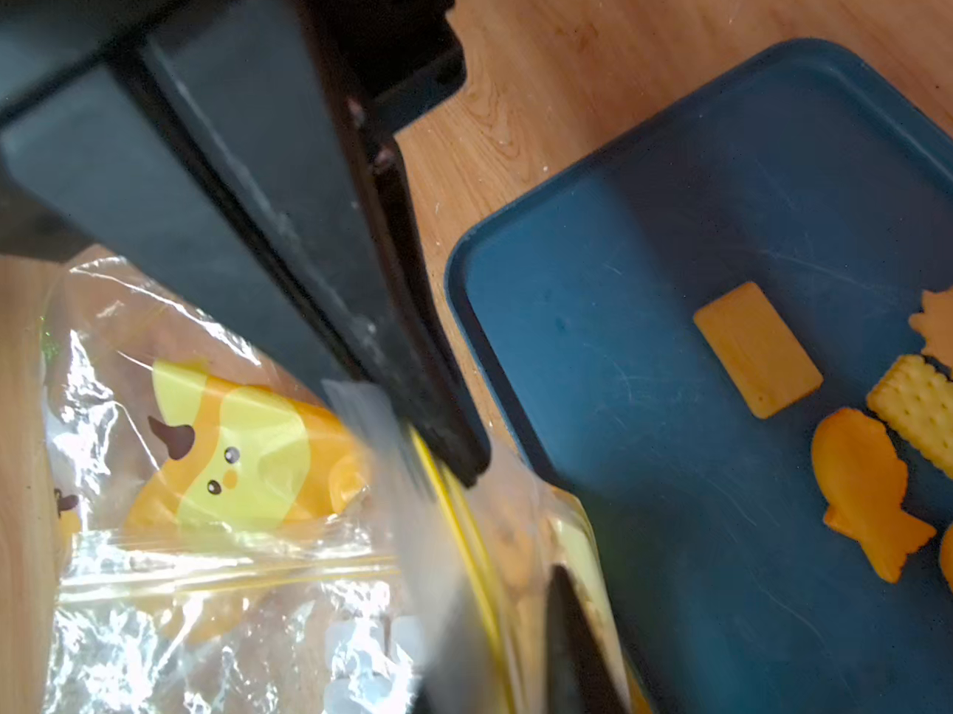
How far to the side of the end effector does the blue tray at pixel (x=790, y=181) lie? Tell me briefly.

149 mm right, approximately.

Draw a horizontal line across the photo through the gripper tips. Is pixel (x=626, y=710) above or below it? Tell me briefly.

Pixel (x=626, y=710) appears below the gripper tips in the photo.

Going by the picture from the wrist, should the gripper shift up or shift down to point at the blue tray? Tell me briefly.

That's a move up.

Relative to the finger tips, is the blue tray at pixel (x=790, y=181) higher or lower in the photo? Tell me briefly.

The blue tray at pixel (x=790, y=181) is higher in the photo.

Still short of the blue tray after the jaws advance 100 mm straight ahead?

Yes

